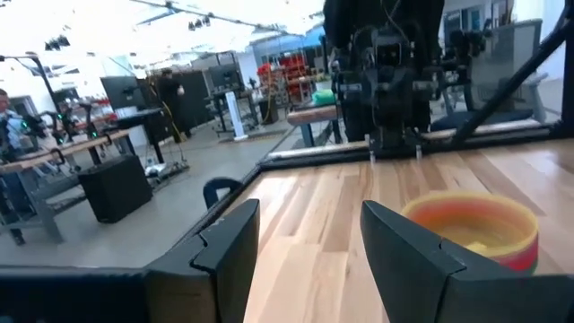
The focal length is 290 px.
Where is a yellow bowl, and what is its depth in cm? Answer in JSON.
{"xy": [481, 220], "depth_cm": 33.5}
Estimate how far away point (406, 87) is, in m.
0.550
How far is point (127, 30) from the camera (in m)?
5.126
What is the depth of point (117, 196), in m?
3.223
